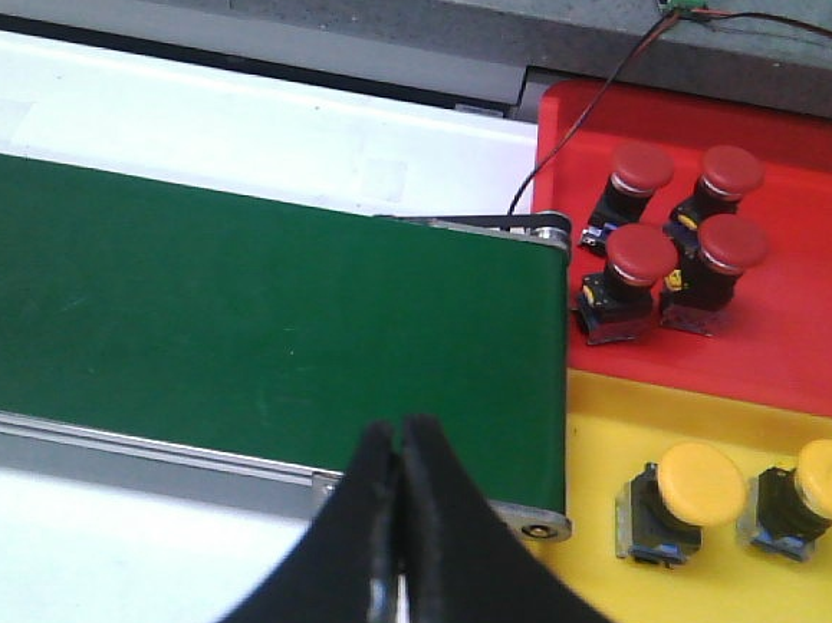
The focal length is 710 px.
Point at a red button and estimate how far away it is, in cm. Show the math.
Position in the image: (643, 254)
Edges: (617, 228), (662, 277)
Span in the image = sqrt((662 - 617)^2 + (277 - 228)^2) = 67 px
Physical span: about 3.6 cm
Depth = focal length * physical span / span in the image = 710 * 3.6 / 67 = 38.1 cm
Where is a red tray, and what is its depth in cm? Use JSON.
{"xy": [786, 352], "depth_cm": 43.9}
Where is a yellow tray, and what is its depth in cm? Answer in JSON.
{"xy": [735, 592], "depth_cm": 35.1}
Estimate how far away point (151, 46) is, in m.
0.566
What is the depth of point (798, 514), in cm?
32.8
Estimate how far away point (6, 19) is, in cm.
56.9
